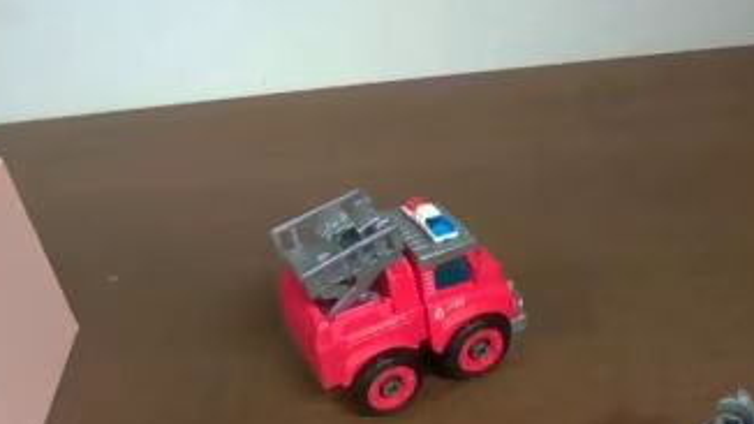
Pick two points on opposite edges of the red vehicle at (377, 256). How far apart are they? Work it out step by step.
Real size ~ 7.8 cm
Edge pixels: (348, 193), (426, 358)
Size in the image = sqrt((426 - 348)**2 + (358 - 193)**2) = 183 px
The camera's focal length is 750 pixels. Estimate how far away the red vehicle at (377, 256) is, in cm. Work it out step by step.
Depth = focal length * real size / size in the image = 750 * 7.8 / 183 = 32.0 cm
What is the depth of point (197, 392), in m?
0.350
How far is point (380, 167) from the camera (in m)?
0.496
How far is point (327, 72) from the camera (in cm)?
61.5
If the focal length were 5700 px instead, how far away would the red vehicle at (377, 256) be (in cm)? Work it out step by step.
Depth = focal length * real size / size in the image = 5700 * 7.8 / 183 = 243.0 cm
